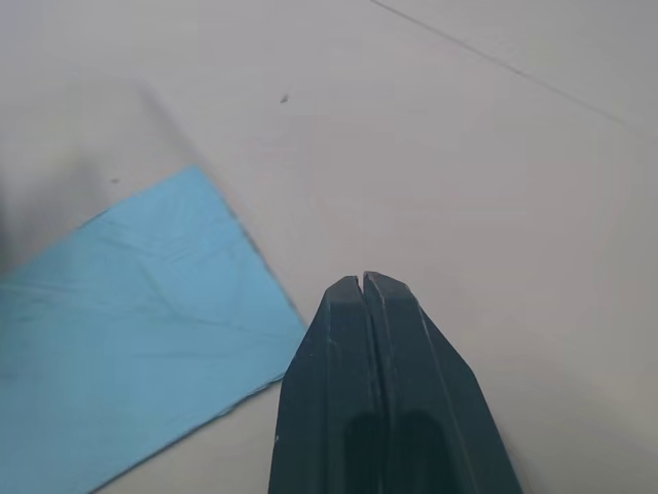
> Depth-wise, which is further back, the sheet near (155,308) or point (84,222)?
I'd go with point (84,222).
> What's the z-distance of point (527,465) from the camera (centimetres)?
Maybe 7.5 centimetres.
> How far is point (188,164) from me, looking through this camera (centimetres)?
Roughly 14.3 centimetres.
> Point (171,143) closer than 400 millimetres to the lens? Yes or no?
yes
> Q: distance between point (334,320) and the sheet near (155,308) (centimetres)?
~6.0 centimetres
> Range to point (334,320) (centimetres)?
7.3 centimetres or so.
